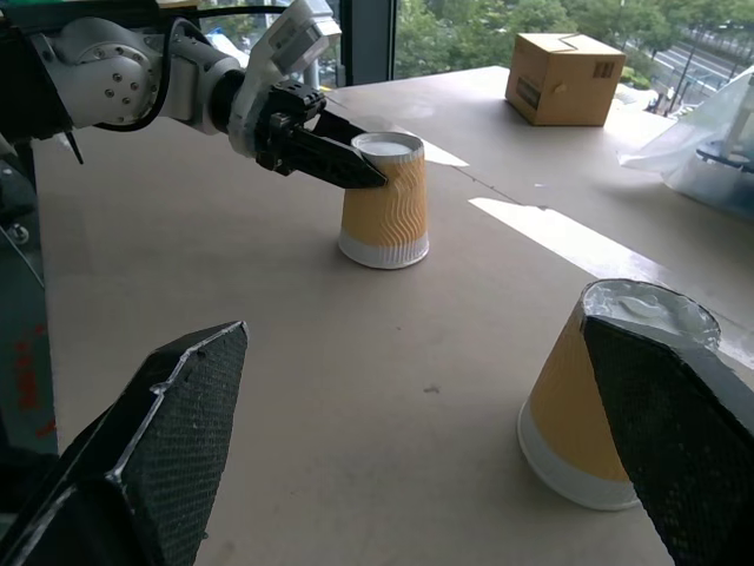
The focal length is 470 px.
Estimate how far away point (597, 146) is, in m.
0.540
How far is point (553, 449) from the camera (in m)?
0.213
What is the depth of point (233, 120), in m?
0.313
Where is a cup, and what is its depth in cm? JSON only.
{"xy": [383, 226], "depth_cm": 33.0}
